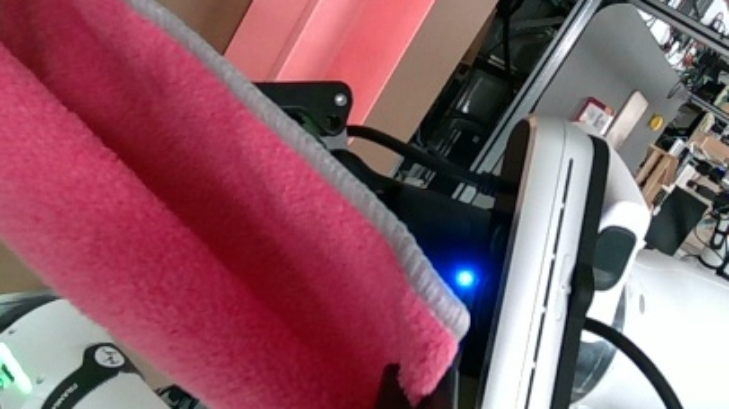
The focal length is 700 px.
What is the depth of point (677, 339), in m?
0.328
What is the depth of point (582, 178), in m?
0.266
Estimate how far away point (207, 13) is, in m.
0.853
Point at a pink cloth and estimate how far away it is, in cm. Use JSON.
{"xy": [162, 196], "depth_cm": 18.9}
